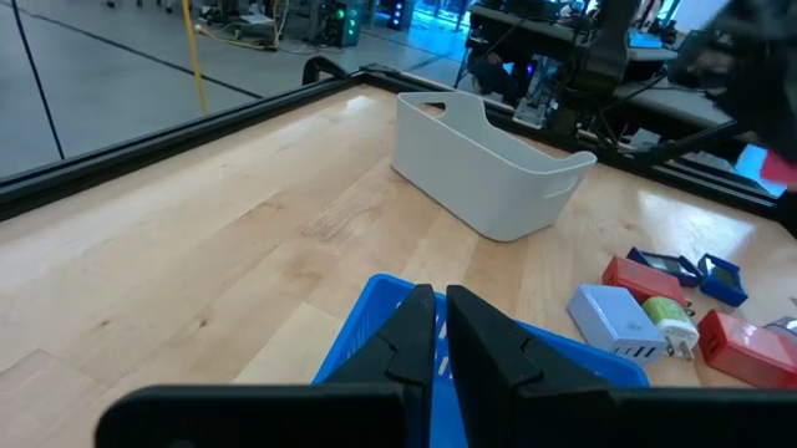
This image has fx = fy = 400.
The range from the camera to the basket at pixel (504,187) is 370 mm.
The horizontal offset in the image from the tool tip to the basket at pixel (504,187) is 84 mm to the right.
The red charger at pixel (749,352) lies ahead of the gripper tips, along the gripper axis, by 157 mm.
The sideways correction needed to align the end effector with the red charger at pixel (749,352) is 254 mm to the right.
